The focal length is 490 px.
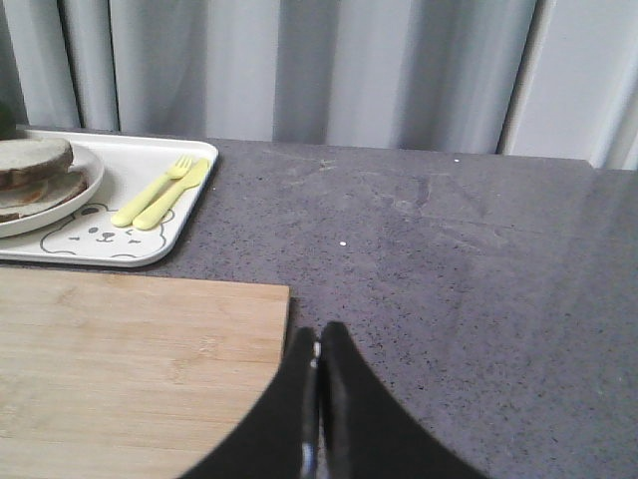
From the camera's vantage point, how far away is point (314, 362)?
0.094 metres

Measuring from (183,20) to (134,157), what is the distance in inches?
7.73

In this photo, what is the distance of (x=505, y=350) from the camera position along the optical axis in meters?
0.386

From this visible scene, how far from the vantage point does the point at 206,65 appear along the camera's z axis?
69.1 cm

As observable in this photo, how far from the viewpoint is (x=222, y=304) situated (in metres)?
0.387

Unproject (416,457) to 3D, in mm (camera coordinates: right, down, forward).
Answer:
(13, 30, 64)

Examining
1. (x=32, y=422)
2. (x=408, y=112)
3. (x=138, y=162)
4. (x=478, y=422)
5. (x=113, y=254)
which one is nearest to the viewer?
(x=32, y=422)

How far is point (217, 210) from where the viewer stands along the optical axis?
540mm

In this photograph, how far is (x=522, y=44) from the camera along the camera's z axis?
2.093ft

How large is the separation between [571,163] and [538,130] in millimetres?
69

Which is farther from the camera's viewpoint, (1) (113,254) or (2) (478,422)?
(1) (113,254)

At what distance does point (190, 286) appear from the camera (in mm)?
403

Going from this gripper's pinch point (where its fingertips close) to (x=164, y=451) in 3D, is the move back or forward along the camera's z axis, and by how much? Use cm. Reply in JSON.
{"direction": "forward", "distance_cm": 16.5}

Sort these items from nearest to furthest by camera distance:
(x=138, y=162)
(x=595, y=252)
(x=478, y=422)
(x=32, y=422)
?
(x=32, y=422)
(x=478, y=422)
(x=595, y=252)
(x=138, y=162)

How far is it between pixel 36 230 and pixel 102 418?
0.857 ft

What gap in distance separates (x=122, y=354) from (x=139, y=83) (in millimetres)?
458

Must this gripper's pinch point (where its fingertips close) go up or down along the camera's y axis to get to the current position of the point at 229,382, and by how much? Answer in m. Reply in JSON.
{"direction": "down", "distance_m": 0.069}

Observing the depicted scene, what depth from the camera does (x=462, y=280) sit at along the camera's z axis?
1.499ft

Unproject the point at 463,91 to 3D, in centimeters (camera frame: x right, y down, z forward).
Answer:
(20.1, -18.6, 67.4)

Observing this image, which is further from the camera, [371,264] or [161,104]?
[161,104]

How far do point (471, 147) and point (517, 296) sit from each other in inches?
12.88

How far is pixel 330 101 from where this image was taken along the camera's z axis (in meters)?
0.690

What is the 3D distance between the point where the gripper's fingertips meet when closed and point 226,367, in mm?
235

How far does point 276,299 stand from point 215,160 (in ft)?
1.003

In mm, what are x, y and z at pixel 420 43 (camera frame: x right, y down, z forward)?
(135, -238, 638)

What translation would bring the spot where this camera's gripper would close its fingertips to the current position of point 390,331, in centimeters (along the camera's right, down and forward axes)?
(5.7, 5.2, 28.0)

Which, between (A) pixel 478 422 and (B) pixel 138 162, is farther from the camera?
(B) pixel 138 162
